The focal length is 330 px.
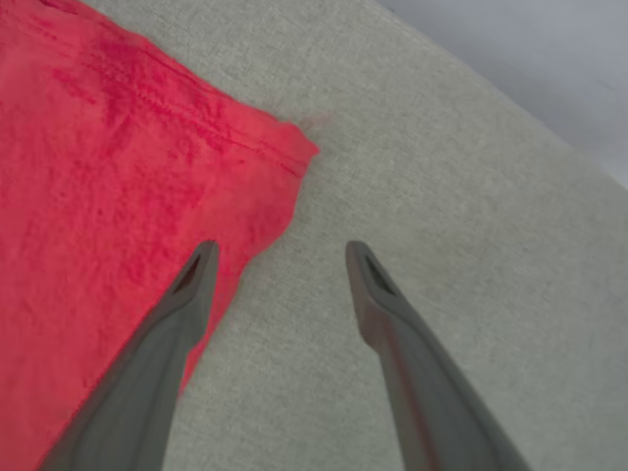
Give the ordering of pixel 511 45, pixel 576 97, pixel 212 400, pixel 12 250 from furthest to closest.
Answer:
1. pixel 576 97
2. pixel 511 45
3. pixel 212 400
4. pixel 12 250

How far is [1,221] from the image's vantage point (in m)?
0.124

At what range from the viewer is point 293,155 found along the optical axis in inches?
6.04

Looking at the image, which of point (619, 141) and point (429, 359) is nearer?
point (429, 359)

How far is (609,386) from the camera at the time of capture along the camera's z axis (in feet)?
0.769

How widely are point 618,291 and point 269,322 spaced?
23.2 cm

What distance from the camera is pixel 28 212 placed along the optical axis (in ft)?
0.415

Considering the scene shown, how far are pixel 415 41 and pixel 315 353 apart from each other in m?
0.171

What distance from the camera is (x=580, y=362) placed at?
0.729 ft

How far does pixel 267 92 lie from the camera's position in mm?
149

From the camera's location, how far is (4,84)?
11.8 cm

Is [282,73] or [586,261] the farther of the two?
[586,261]

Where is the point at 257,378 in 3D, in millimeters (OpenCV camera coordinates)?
(-29, 73, 163)

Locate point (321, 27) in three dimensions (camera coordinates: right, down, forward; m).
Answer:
(0.004, -0.102, 0.155)

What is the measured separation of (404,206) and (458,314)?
71 mm

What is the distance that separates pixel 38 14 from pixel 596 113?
0.486 meters

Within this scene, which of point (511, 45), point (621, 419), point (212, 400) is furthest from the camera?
point (511, 45)

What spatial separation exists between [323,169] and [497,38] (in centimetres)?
27.0

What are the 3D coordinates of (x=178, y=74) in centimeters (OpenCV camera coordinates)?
(-6.0, -7.2, 13.6)

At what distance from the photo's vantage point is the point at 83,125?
0.420 ft

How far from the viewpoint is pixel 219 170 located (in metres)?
0.144

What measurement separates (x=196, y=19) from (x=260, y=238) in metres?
0.104
